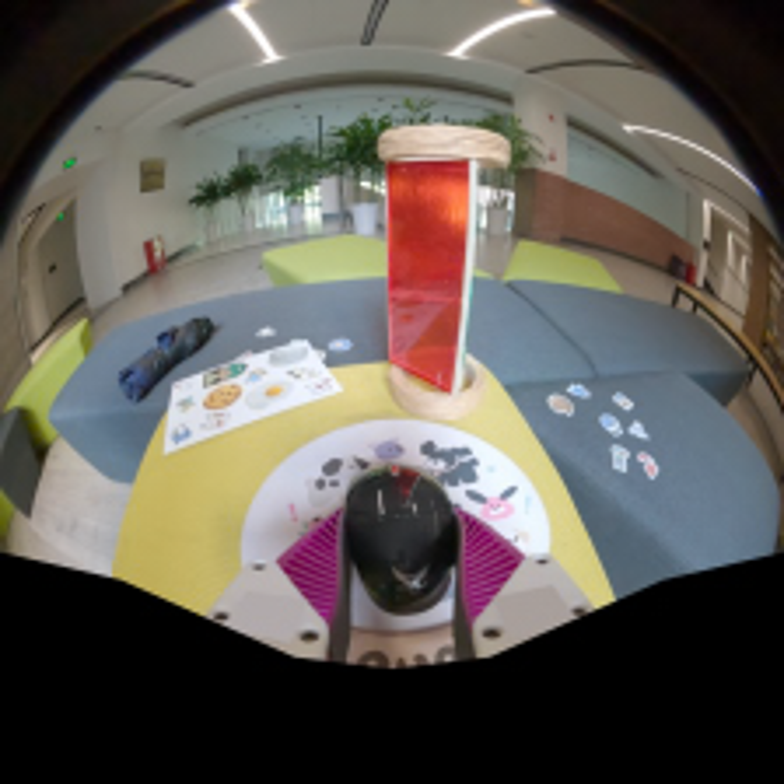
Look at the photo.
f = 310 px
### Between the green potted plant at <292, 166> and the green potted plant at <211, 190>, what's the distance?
1.754 metres

